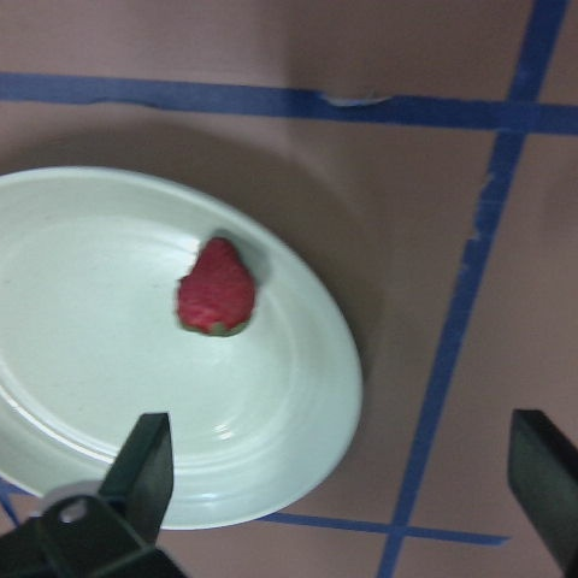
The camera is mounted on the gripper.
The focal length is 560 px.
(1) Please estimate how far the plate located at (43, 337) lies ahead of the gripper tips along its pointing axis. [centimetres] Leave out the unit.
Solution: 8.5
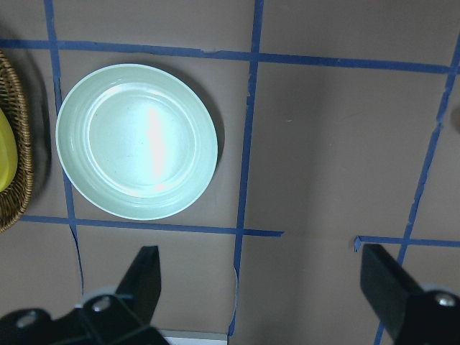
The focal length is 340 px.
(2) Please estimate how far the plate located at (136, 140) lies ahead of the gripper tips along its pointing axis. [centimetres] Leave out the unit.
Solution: 27.2
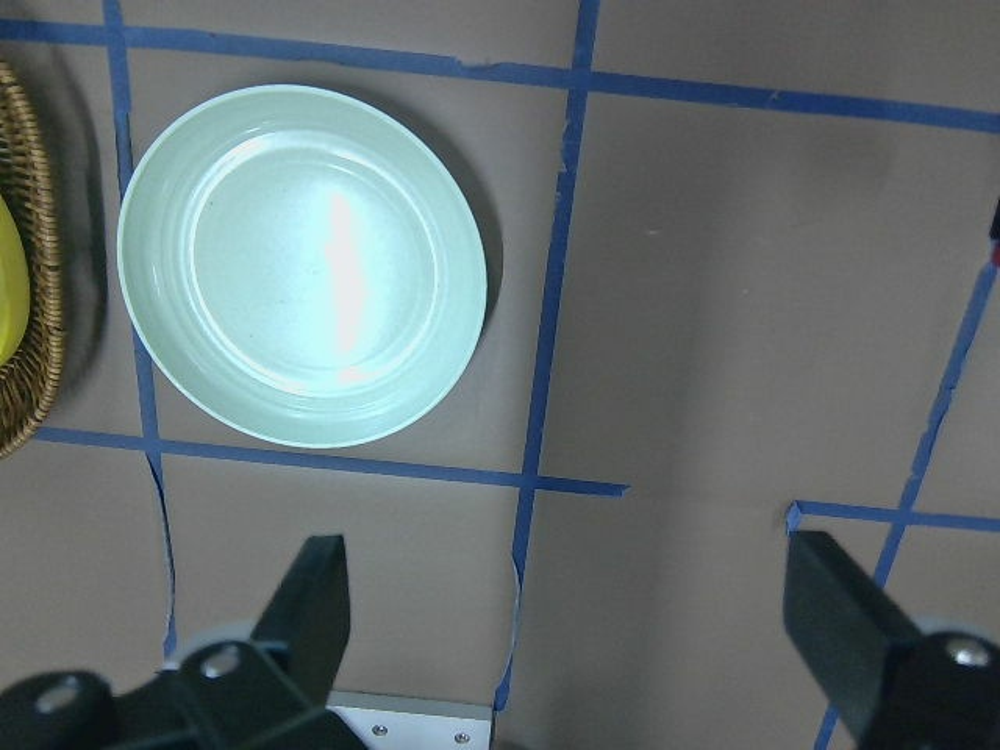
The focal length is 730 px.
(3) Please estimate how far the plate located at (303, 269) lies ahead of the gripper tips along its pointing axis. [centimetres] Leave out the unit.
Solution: 25.6
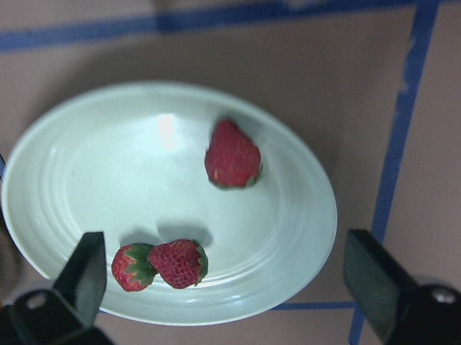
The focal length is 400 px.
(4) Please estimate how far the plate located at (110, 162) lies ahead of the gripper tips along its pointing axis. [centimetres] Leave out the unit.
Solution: 7.2
